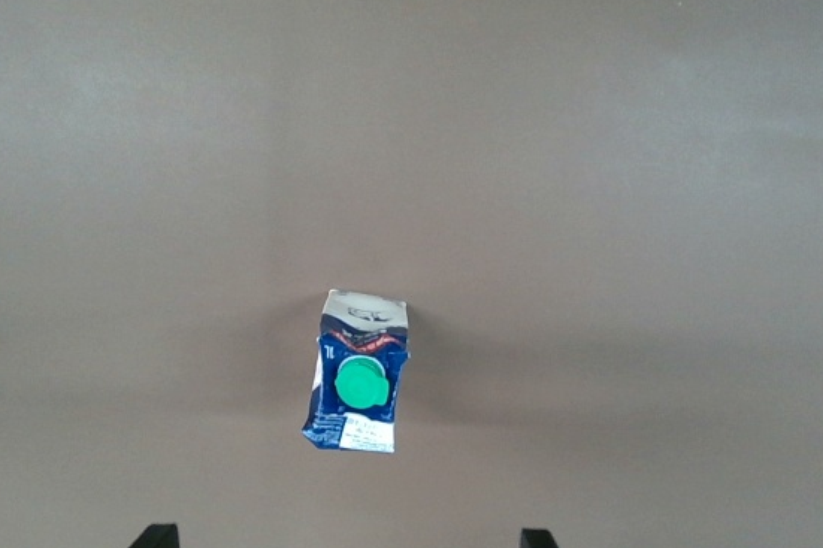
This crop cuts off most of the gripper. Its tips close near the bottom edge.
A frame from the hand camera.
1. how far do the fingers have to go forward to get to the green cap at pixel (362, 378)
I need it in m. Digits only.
0.22
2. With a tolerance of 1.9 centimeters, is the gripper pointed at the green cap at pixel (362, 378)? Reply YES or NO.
YES
